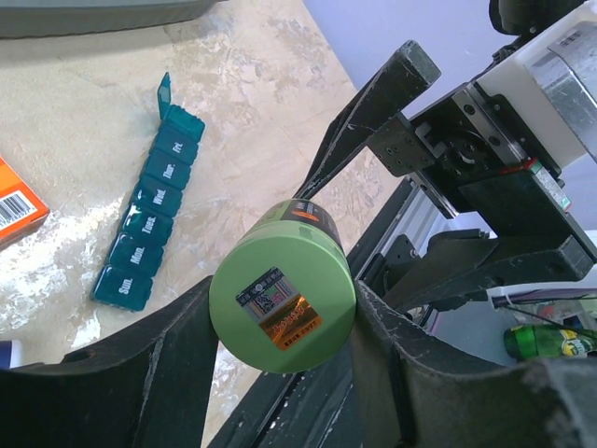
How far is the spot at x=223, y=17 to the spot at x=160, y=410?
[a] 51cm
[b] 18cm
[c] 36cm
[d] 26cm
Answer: a
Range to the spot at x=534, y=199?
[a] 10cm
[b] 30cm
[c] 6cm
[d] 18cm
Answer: d
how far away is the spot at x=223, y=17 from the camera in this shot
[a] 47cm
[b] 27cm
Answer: a
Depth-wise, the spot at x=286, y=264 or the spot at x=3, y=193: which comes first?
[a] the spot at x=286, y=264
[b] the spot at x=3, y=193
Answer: a
